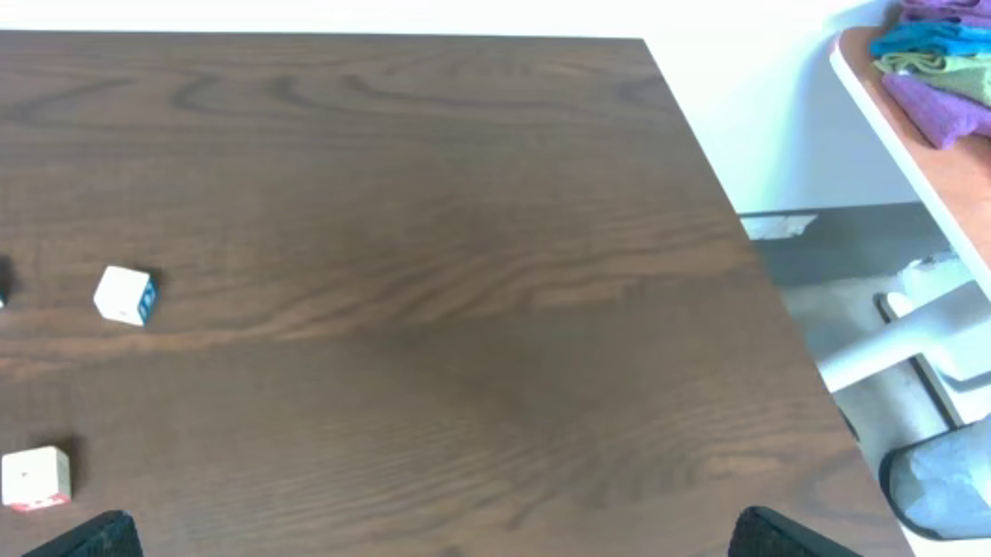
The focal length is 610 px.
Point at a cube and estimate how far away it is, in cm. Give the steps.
Position in the image: (124, 297)
Opposite edges: (120, 321), (131, 270)
Size in pixels = √((131 − 120)² + (321 − 270)²) = 52 px
Actual size ≈ 4.0 cm
Depth = focal length × actual size ÷ size in pixels = 610 × 4.0 ÷ 52 = 46.9 cm
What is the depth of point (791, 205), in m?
1.320
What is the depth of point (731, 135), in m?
1.028
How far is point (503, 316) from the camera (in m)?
0.533
